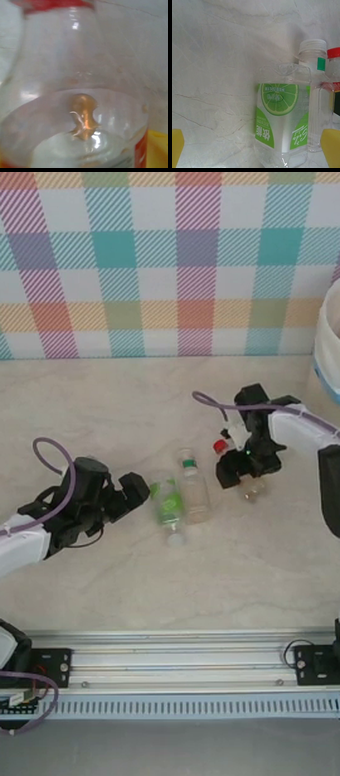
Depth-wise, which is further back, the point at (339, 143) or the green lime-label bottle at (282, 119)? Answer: Of the point at (339, 143) and the green lime-label bottle at (282, 119), the more distant from the viewpoint is the green lime-label bottle at (282, 119).
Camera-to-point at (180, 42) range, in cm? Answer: The z-distance from the camera to the point at (180, 42) is 13.4 cm.
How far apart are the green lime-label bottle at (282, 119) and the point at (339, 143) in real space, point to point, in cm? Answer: The distance of the green lime-label bottle at (282, 119) from the point at (339, 143) is about 7.3 cm.
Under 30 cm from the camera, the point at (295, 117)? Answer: Yes
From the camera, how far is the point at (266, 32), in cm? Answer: The z-distance from the camera to the point at (266, 32) is 20.3 cm.
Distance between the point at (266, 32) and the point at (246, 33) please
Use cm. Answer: A string stretched from the point at (266, 32) to the point at (246, 33) would measure 3.7 cm.
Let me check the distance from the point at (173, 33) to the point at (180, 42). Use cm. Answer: Measured in 3D, the distance from the point at (173, 33) to the point at (180, 42) is 1.0 cm.
